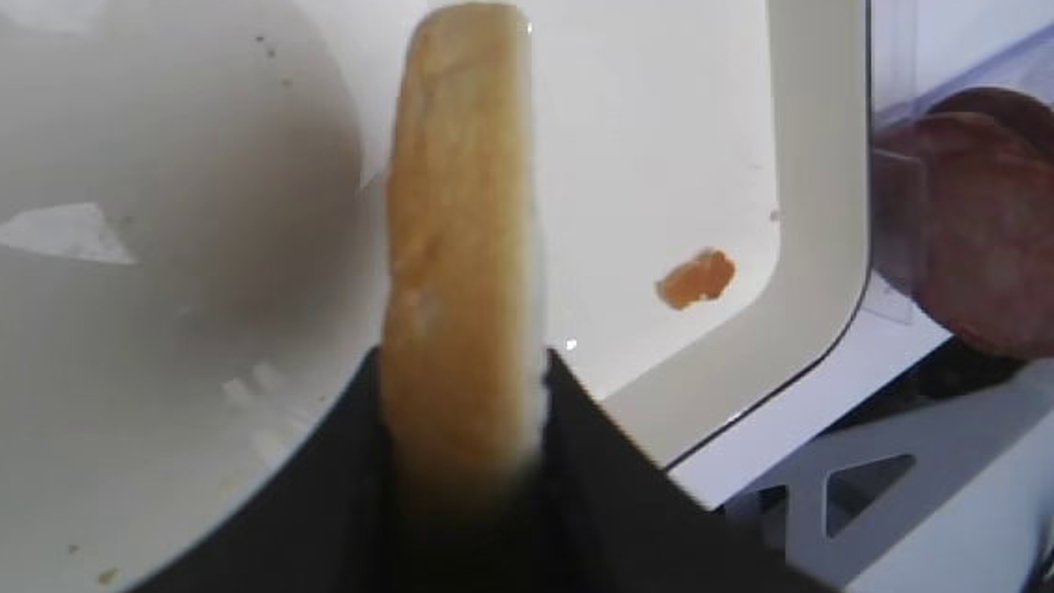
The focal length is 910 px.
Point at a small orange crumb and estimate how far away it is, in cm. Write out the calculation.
Pixel: (704, 278)
Opposite edges: (666, 303), (730, 262)
Size in pixels = √((730 − 666)² + (303 − 262)²) = 76 px
Actual size ≈ 2.3 cm
Depth = focal length × actual size ÷ size in pixels = 910 × 2.3 ÷ 76 = 27.5 cm
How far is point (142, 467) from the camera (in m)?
0.189
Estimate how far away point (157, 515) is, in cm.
19.4
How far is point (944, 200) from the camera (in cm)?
25.4
